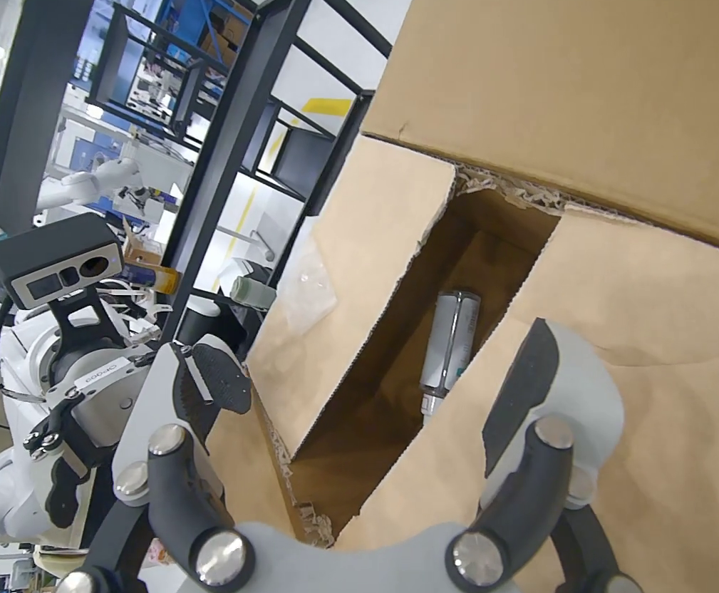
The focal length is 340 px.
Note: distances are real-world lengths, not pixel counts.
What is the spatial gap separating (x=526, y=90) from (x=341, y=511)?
268mm

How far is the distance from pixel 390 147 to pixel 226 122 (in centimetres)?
71.8

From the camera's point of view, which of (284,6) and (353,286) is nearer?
(353,286)

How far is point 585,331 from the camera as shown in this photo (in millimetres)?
120

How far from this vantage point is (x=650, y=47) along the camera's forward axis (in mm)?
110

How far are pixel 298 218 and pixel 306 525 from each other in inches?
41.74

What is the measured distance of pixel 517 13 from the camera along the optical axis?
0.159 metres

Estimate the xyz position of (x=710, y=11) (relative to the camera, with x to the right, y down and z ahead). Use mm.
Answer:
(114, -93, 95)

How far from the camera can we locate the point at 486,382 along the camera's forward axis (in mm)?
147

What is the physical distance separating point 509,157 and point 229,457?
30.1 centimetres

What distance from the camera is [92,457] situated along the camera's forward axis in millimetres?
216

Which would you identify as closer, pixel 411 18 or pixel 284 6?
pixel 411 18

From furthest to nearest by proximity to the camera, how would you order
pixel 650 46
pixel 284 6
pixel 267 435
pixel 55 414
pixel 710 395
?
pixel 284 6 > pixel 267 435 > pixel 55 414 > pixel 650 46 > pixel 710 395

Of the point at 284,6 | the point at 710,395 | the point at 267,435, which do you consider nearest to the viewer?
the point at 710,395

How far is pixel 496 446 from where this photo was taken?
3.17 inches

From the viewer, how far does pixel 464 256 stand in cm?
35.3

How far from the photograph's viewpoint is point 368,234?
0.760 feet

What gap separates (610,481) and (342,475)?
0.658 ft

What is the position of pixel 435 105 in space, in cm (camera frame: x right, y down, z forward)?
(4.4, -11.1, 20.0)

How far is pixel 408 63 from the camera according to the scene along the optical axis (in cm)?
23.0

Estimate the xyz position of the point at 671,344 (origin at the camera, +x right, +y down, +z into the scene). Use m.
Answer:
(0.095, 0.015, 0.098)

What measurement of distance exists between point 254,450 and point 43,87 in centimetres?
74.0

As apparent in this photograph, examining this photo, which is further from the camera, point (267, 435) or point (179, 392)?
point (267, 435)
